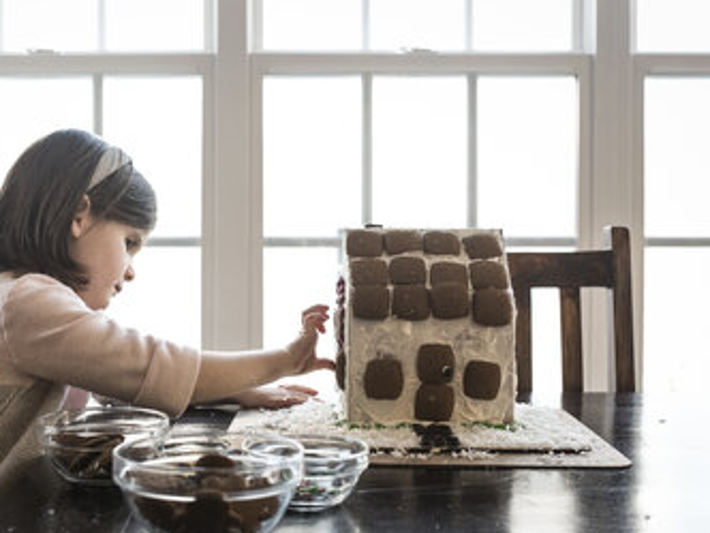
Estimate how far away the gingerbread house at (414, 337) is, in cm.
121.2
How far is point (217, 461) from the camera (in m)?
0.729
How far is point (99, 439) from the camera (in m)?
0.945
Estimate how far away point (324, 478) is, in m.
0.822
